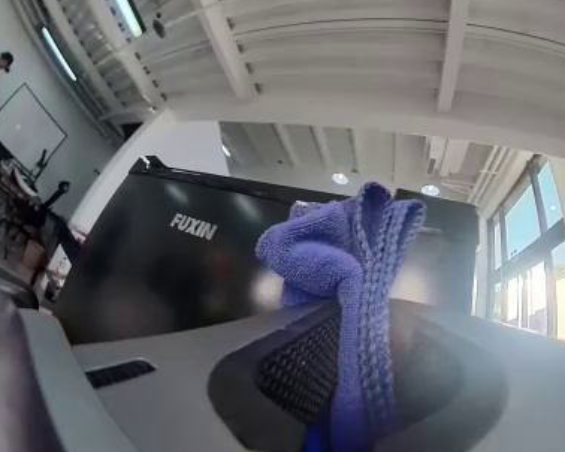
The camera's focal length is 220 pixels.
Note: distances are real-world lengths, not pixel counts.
(1) what is distance between pixel [432, 121] and pixel [534, 279]
Roughly is fine.
Solution: around 394 cm
(2) Which would the camera see as farther away: pixel [534, 279] or pixel [559, 99]?
Solution: pixel [534, 279]
(3) From where this photo was taken, how far away is pixel [254, 21]? Roughly is fine.
Solution: around 154 cm
(4) Please identify which of pixel [254, 114] and pixel [452, 74] is nearest the camera.
Solution: pixel [452, 74]
(5) Determine whether pixel [199, 44] or pixel [432, 121] is closer to the camera.
Solution: pixel [432, 121]
(6) How far is it from pixel [559, 99] over to pixel [452, 74]? Roughly is fine.
Solution: around 107 cm
